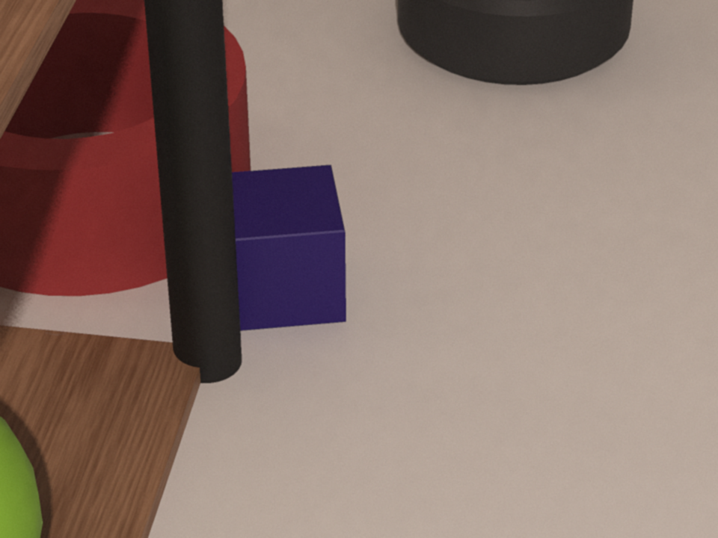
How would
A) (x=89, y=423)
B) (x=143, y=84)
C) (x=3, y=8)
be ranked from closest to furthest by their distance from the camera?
(x=3, y=8), (x=89, y=423), (x=143, y=84)

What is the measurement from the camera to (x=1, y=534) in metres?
0.448

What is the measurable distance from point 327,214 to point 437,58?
14.4 cm

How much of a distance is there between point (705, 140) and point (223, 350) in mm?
204

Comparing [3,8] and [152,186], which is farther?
[152,186]

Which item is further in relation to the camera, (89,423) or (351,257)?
(351,257)

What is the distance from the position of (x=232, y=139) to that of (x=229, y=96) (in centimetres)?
1.4

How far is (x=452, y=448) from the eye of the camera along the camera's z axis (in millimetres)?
548

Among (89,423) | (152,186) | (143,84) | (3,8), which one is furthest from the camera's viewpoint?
(143,84)

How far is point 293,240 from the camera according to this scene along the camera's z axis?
57.1cm

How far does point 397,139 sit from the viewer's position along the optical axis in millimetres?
673

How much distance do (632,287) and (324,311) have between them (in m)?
0.098

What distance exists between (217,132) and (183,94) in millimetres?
17

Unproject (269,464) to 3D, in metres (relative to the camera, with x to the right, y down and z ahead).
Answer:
(-0.025, 0.055, 0.543)

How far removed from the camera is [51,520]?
518mm

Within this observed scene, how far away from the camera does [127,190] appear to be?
0.584 metres

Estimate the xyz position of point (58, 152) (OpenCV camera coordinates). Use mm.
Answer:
(-90, -35, 582)

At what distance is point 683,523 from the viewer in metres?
0.524

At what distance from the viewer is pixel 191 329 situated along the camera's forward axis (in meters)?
0.559

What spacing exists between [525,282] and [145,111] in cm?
15.1

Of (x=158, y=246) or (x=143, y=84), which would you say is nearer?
(x=158, y=246)

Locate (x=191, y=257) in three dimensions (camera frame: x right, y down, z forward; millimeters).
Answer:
(-47, -3, 542)

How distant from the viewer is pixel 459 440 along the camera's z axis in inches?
21.69
